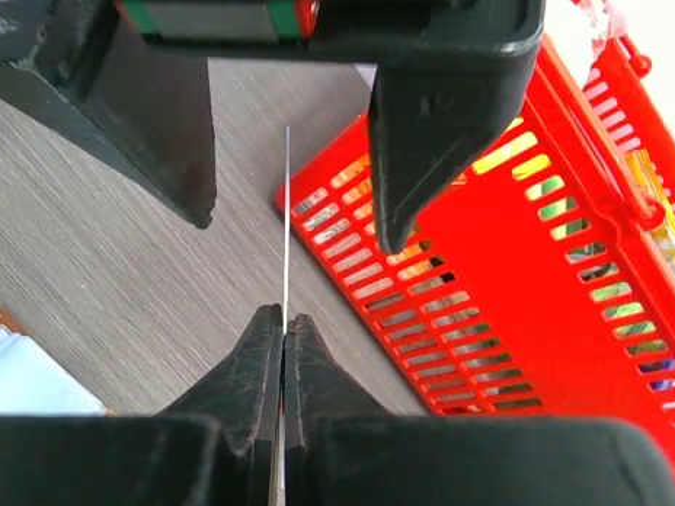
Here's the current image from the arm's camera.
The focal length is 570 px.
Input: Guess how far the point at x=317, y=137 is from the lens. I need it in cm. Reply in plain English.
Output: The depth of the point at x=317, y=137 is 55.1cm.
Input: What depth would a depth sensor at the camera report for the point at x=352, y=281? I need it in cm. Reply in plain English.
Output: The camera's distance to the point at x=352, y=281 comes out to 46.4cm.
Input: Work out how far the point at x=15, y=122 is from the camera's viewpoint. I need it in cm. Reply in plain English.
Output: The range from the camera to the point at x=15, y=122 is 32.4cm.
Input: What is the depth value of the point at x=152, y=18? I need it in cm. Reply in plain English.
Output: Measured from the camera, the point at x=152, y=18 is 8.3cm away.
Input: The point at x=140, y=112 is how far from the camera? I need it in cm. Reply in plain English.
Output: From the lens, the point at x=140, y=112 is about 12.8cm away.
Input: How far into the scene is the point at x=512, y=406, counting from the camera? I need it in cm. Reply in plain English.
Output: The depth of the point at x=512, y=406 is 46.1cm.
Input: Between the point at x=152, y=18 and the point at x=589, y=137, what's the distance? I need it in cm. Reply in plain English.
Output: The point at x=589, y=137 lies at a distance from the point at x=152, y=18 of about 28.4cm.
